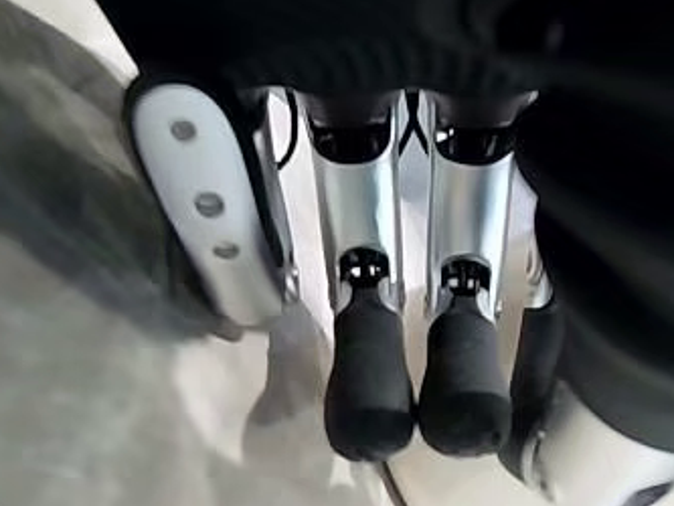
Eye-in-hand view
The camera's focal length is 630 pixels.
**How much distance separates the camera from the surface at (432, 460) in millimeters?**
176 millimeters.

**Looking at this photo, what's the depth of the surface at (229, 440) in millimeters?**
118 millimeters.

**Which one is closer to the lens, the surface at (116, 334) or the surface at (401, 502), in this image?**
The surface at (116, 334).

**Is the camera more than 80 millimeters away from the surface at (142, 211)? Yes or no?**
Yes.

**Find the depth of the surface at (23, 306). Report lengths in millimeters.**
92 millimeters.

